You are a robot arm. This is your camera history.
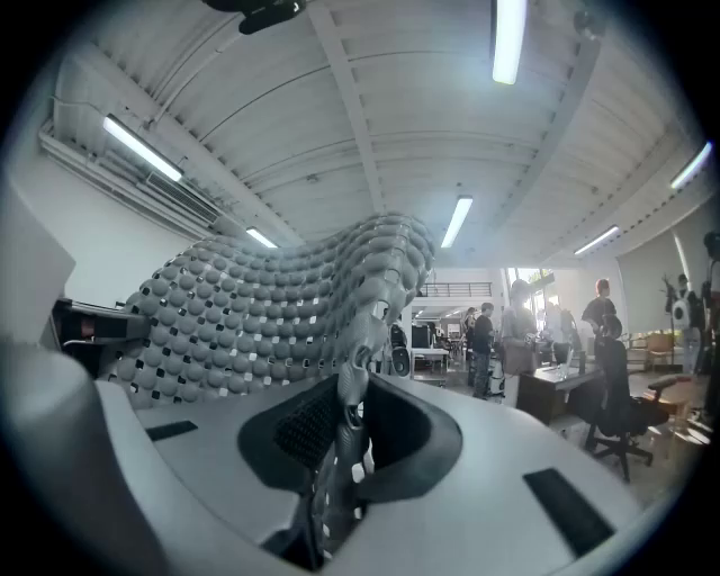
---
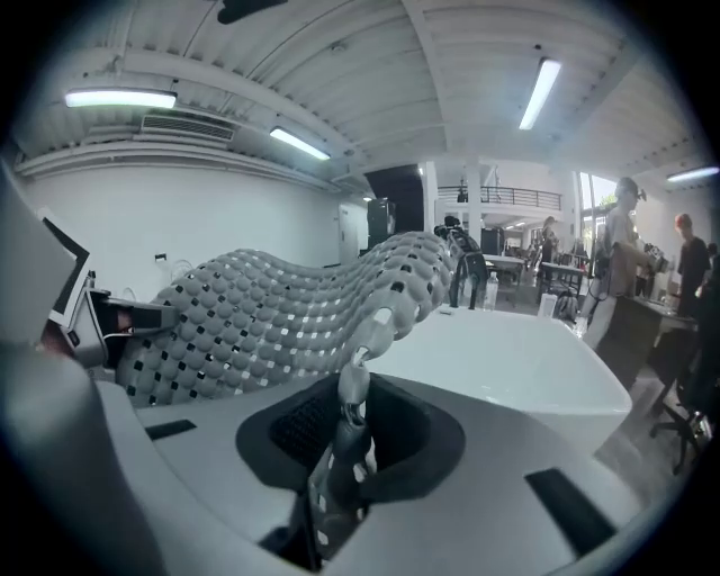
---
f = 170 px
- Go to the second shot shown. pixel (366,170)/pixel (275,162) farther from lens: pixel (366,170)
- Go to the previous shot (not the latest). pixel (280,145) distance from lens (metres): 1.36
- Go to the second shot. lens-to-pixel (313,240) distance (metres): 4.23
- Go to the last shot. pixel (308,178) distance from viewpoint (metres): 3.22
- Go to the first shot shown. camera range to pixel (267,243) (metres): 2.62
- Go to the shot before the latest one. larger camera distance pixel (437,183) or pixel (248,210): pixel (248,210)
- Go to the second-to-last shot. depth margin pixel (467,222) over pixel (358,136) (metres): 1.21
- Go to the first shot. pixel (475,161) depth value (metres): 1.39
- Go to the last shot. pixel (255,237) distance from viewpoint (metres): 2.92
